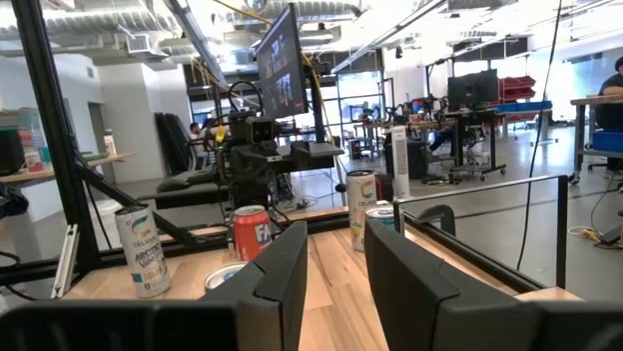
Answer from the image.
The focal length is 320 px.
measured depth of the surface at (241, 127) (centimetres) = 65.1
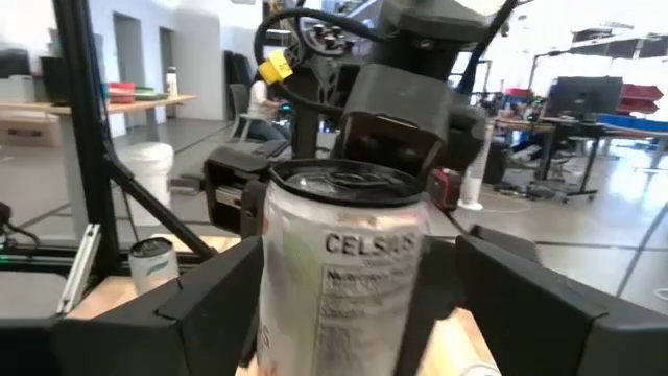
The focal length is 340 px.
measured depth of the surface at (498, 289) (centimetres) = 8.4
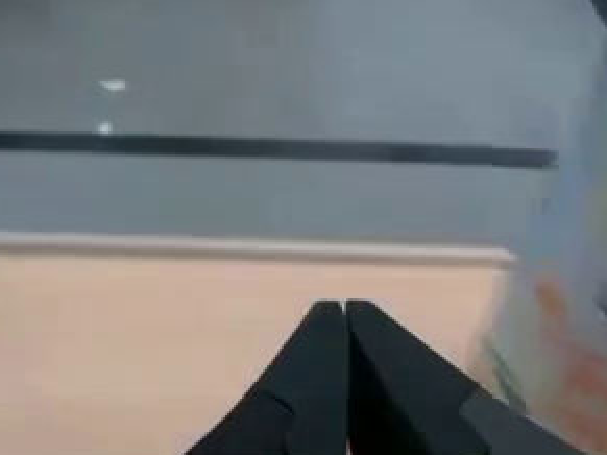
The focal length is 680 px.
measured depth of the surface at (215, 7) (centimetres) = 205.1
